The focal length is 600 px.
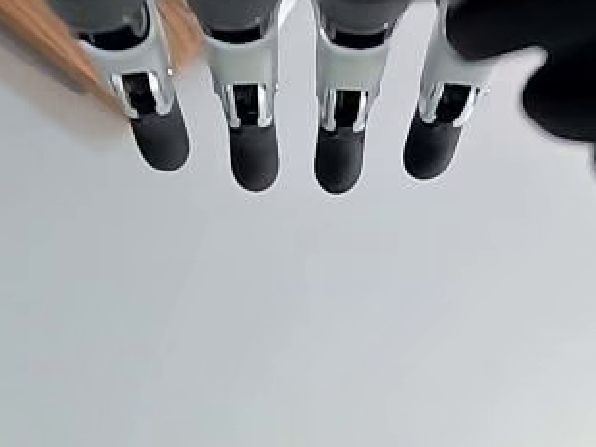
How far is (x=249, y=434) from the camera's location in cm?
51.6

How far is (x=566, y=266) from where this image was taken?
2.012 ft

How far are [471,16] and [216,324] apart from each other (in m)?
0.455

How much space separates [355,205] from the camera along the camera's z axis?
55.6 cm

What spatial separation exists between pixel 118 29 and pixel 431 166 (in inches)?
4.20

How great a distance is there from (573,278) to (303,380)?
29.9 cm

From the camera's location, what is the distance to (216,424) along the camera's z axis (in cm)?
50.9

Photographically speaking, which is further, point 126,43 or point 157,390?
point 157,390

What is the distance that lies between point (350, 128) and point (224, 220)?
34.2cm

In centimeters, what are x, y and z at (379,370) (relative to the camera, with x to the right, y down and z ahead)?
(7.6, 13.9, 55.3)

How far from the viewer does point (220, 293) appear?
517mm

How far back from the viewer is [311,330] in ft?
1.763

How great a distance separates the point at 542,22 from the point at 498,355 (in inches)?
22.06

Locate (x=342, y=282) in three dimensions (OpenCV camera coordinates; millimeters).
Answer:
(40, 55, 548)

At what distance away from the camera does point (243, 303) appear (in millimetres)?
522

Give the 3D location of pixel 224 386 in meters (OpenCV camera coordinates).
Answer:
(-0.064, 0.143, 0.513)

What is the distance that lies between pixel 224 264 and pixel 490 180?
272mm

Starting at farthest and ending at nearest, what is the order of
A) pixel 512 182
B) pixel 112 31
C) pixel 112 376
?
pixel 512 182 → pixel 112 376 → pixel 112 31

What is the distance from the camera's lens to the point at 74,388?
1.568 feet

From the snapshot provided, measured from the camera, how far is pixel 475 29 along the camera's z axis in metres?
0.084

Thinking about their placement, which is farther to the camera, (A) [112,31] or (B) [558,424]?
(B) [558,424]

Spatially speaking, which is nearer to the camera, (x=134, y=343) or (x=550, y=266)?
(x=134, y=343)

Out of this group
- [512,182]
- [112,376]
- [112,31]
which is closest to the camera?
[112,31]
